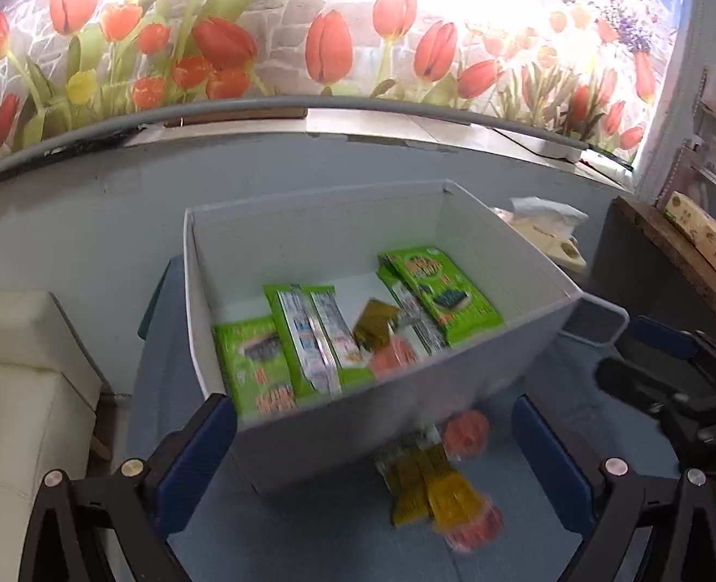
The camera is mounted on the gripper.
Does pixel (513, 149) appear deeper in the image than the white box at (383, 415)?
yes
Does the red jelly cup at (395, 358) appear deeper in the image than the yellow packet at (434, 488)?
yes
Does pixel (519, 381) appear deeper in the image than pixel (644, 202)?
no
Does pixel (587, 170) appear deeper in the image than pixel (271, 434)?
yes
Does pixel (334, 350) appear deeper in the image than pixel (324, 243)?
no
